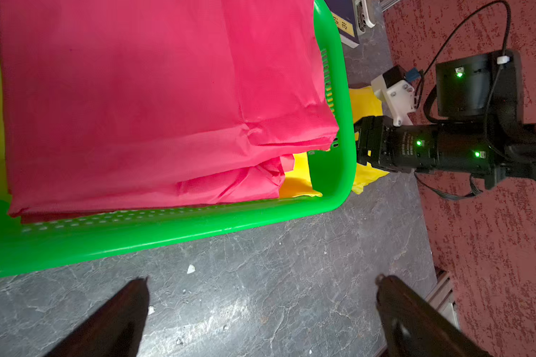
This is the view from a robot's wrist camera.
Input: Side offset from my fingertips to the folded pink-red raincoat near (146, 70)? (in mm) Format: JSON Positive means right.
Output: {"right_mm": -77}
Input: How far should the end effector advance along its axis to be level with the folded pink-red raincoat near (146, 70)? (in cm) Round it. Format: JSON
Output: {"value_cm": 10}
